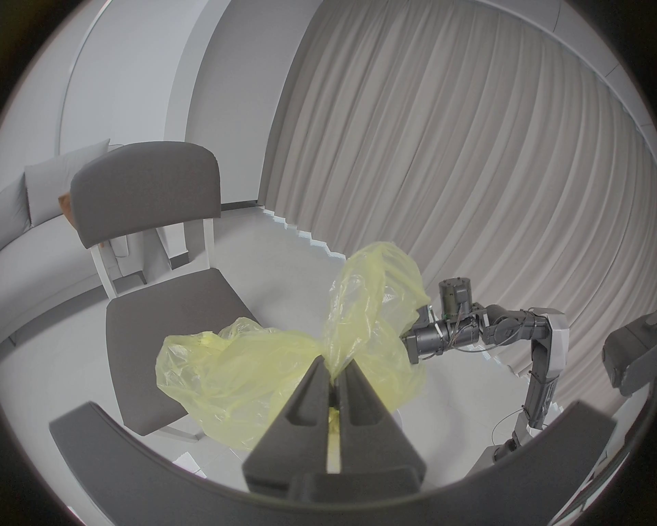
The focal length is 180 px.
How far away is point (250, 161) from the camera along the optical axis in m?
1.688

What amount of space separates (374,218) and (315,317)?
0.889m

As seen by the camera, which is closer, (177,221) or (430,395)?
(177,221)

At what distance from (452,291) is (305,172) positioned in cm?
167.9

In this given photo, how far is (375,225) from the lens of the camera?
4.665 feet

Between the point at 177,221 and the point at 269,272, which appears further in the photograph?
the point at 269,272

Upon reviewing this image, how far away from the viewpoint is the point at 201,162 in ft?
1.153

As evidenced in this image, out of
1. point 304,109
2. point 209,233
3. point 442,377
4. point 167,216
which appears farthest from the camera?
point 304,109

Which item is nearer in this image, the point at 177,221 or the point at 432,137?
the point at 177,221

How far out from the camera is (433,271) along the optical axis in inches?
49.16

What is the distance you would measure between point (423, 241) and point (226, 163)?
195.4 centimetres

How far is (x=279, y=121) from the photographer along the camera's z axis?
5.057ft

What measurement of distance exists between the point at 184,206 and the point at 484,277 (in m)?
1.640

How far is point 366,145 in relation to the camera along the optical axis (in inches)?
49.17

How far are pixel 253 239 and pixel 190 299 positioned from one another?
1247 millimetres

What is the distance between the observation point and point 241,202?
192.3 centimetres

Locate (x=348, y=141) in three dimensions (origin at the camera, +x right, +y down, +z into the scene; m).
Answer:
(0.173, -1.007, 1.283)

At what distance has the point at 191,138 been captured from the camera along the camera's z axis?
108.5 cm

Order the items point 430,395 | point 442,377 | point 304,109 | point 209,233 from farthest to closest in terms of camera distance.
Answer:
point 304,109 → point 442,377 → point 430,395 → point 209,233

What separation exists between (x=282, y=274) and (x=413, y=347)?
44.97 inches

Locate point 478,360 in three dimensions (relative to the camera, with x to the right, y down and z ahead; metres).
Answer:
(1.243, 0.801, 1.077)

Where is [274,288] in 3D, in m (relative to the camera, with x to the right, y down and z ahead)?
(-0.356, 0.166, 1.157)

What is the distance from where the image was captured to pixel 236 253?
52.13 inches
